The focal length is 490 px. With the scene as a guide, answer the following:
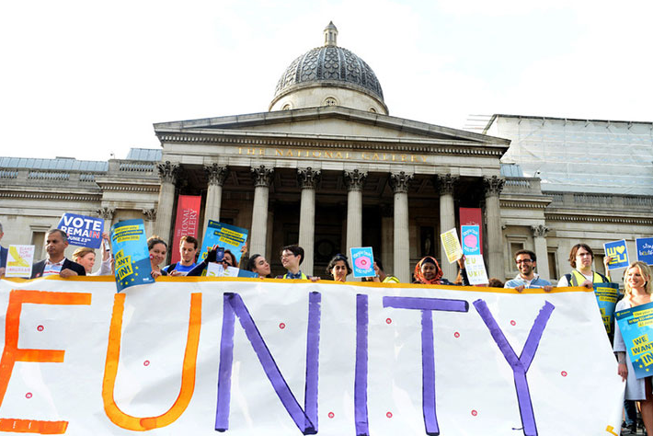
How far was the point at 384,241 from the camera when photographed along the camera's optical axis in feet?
93.0

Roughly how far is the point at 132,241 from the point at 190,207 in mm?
18613

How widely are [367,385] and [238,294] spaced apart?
1.65 metres

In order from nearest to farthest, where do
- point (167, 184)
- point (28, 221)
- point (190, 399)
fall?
1. point (190, 399)
2. point (167, 184)
3. point (28, 221)

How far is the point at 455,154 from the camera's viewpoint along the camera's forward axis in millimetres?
26279

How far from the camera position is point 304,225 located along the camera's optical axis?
24.6 meters

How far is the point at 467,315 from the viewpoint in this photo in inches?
213

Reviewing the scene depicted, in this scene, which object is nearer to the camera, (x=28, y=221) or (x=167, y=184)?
(x=167, y=184)

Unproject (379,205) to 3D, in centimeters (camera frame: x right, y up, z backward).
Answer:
(315, 74, -2949)

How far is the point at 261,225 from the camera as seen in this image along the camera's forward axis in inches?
967

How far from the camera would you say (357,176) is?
2557cm

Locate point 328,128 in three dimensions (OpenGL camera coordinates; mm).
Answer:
(118, 4798, -26559)

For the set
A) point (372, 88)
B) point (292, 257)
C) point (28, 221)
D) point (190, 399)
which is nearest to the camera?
point (190, 399)

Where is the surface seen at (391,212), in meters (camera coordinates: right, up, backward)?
(3.82, 0.35, -29.09)

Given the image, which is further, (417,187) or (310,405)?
(417,187)

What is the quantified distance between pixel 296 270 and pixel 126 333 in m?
2.52

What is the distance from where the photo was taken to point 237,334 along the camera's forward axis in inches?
200

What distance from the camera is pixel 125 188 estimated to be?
30.3 metres

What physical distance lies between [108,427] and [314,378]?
196cm

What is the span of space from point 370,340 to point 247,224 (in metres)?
24.1

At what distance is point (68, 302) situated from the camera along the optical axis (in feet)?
17.0

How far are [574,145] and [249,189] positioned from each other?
2786 centimetres

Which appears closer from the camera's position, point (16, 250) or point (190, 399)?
point (190, 399)
